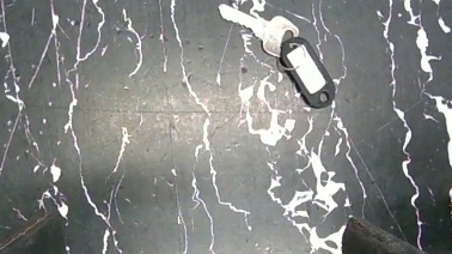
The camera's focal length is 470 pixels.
Would the dark fob be right of centre in a horizontally flipped copy of this image?
A: no B: yes
A

Suppose the arm on whichever side of the frame is closer handles the dark fob. Is that the right-side arm?
A: yes B: no
A

